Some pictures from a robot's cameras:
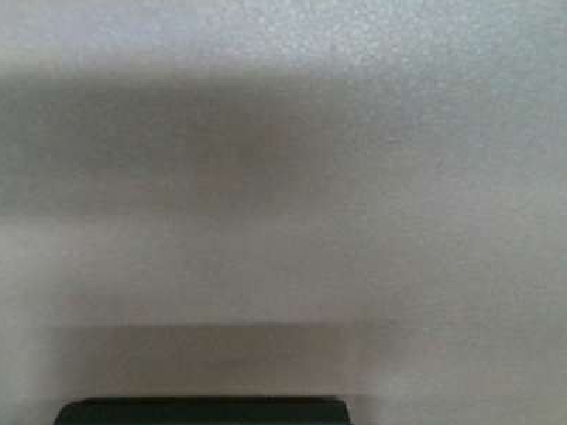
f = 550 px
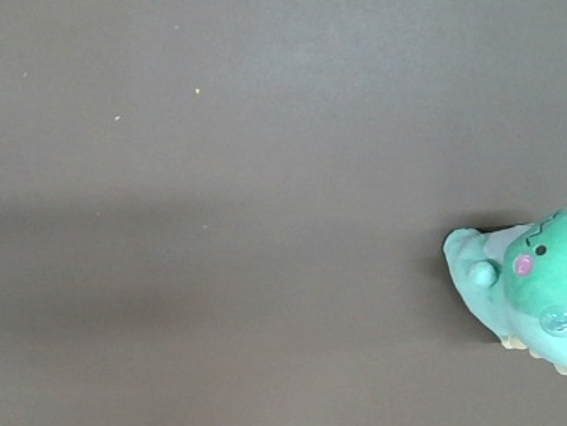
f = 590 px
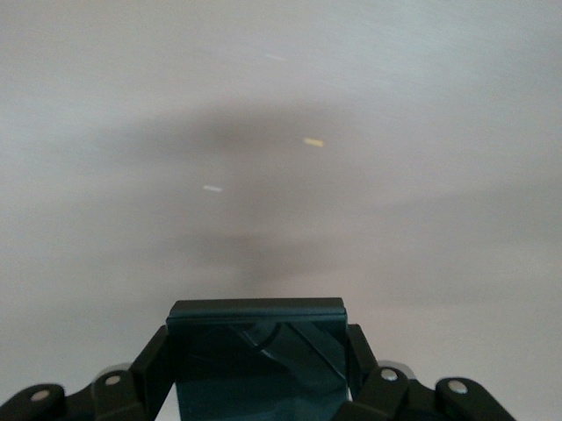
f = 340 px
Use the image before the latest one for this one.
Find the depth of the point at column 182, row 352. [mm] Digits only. 615
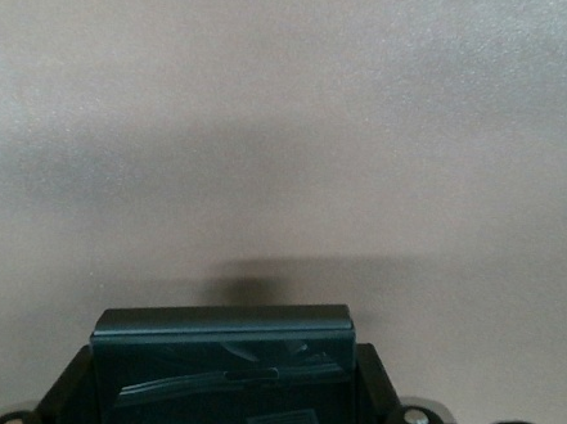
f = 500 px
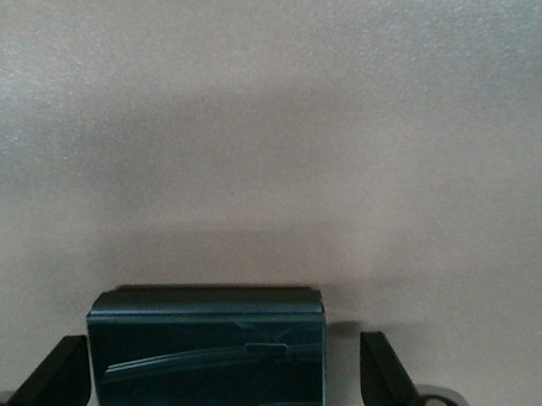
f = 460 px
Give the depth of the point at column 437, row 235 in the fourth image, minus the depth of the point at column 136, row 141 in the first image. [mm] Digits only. 70
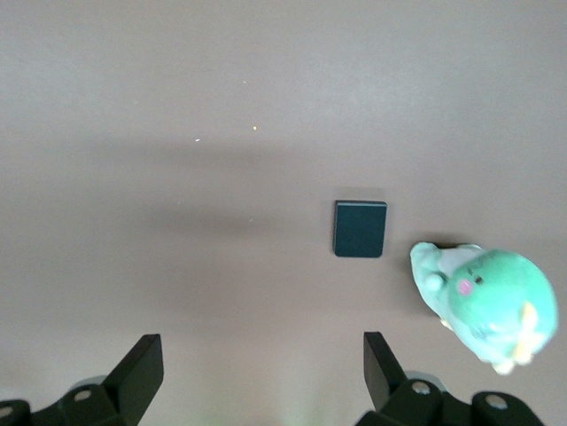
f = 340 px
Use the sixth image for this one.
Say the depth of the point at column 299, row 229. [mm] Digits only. 511
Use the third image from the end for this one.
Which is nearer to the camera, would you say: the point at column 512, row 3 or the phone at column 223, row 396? phone at column 223, row 396
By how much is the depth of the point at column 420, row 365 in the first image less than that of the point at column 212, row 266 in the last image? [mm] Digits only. 405
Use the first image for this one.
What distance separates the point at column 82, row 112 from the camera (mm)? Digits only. 110
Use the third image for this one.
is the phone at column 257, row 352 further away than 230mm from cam No
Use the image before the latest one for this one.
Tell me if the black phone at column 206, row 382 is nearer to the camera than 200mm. Yes
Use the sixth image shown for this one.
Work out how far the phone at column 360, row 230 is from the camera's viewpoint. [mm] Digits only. 497
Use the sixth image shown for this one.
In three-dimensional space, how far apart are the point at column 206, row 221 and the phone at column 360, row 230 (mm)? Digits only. 227
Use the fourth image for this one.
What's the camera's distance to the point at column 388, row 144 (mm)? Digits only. 177
